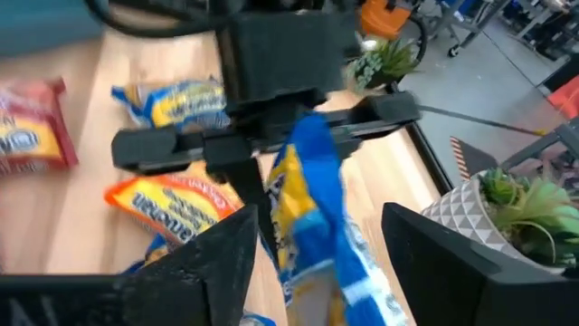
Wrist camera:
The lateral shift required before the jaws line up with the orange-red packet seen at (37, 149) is 10 in to the left.
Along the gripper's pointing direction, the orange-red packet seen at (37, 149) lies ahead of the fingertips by 6 in.
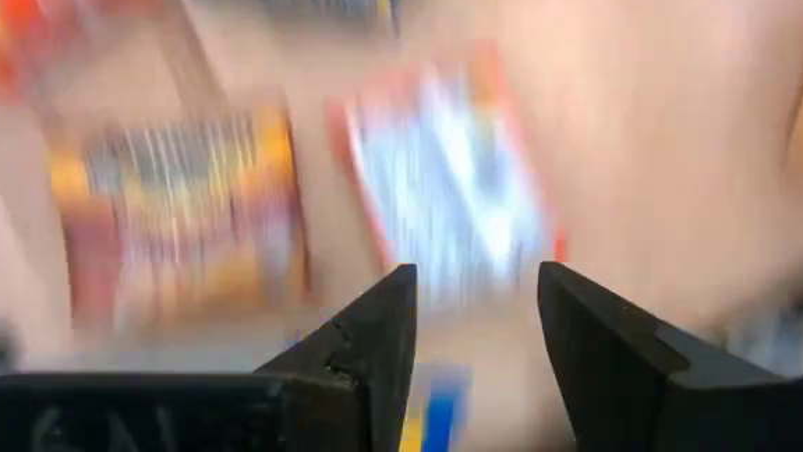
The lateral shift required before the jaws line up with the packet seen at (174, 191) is 6 in to the left.
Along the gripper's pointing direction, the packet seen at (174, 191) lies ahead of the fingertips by 5 in.
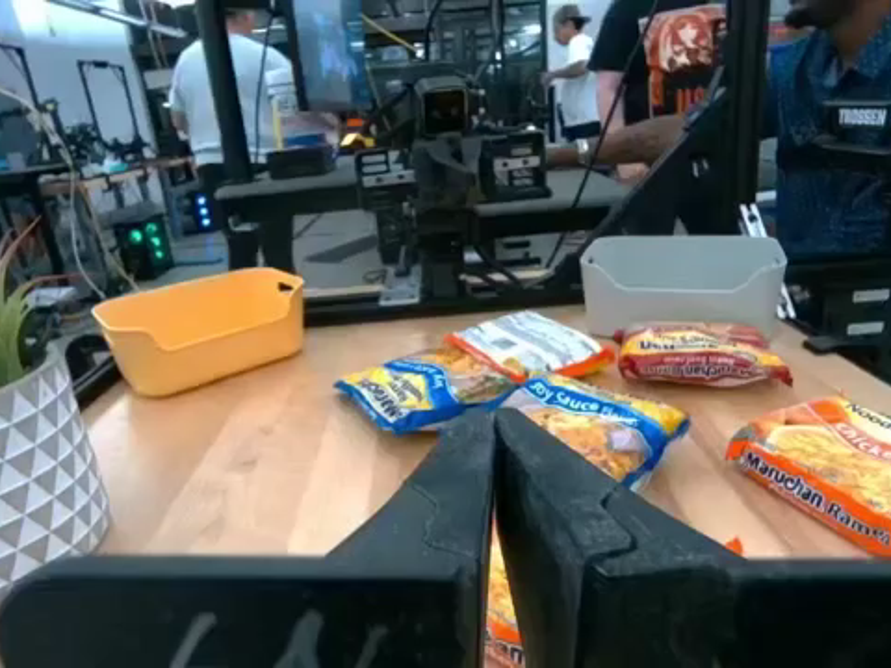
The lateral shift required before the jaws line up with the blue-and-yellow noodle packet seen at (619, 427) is 4 in to the right.
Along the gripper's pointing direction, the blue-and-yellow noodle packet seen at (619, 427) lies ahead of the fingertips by 9 in.
